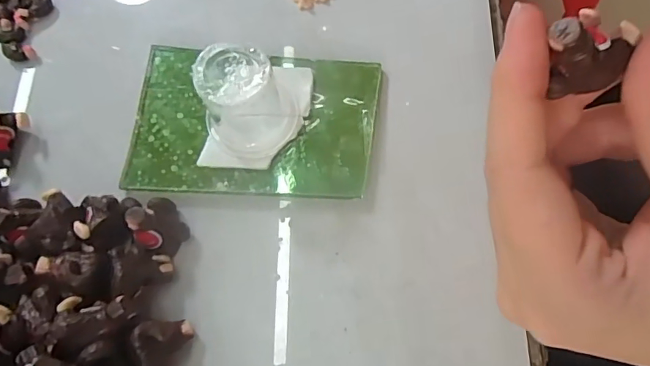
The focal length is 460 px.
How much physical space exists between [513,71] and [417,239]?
9.4 centimetres

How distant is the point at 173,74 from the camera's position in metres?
0.21

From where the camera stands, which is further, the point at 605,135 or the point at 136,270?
the point at 136,270

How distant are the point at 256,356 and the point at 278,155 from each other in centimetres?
8.0

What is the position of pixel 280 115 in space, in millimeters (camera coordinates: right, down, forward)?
(-19, -29, 199)

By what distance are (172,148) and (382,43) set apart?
10.7 centimetres

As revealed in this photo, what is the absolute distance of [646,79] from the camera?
0.340 ft

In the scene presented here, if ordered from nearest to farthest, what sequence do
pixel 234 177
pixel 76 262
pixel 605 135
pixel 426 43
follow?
pixel 605 135 < pixel 76 262 < pixel 234 177 < pixel 426 43

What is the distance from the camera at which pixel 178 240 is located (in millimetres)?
190

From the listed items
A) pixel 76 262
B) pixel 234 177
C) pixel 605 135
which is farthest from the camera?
pixel 234 177

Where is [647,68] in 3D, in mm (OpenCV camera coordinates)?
(76, -27, 102)

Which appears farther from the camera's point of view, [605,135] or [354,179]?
[354,179]

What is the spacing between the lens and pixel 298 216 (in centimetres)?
19.3

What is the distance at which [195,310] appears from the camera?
0.611 feet

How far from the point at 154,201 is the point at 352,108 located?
0.293 feet

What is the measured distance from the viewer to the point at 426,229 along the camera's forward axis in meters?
0.19

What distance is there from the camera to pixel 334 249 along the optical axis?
18.9 centimetres

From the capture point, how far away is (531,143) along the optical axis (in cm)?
10.7

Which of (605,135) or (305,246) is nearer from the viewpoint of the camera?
(605,135)

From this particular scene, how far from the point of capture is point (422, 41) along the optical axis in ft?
0.71

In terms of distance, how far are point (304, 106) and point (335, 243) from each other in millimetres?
61

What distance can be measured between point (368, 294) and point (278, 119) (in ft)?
0.27

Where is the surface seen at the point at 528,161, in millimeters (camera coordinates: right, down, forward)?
(49, -5, 107)
